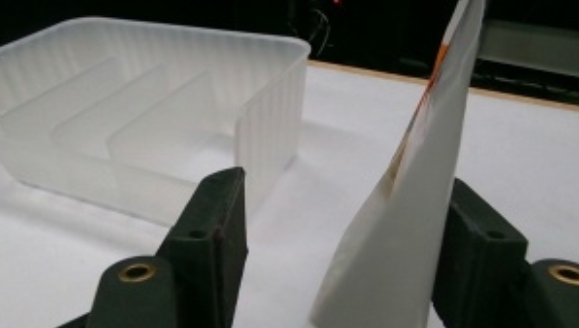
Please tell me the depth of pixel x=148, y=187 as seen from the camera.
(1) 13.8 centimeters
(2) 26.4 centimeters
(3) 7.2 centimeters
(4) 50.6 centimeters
(2) 26.4 centimeters
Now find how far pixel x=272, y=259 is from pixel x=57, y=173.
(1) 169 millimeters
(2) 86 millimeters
(1) 169 millimeters
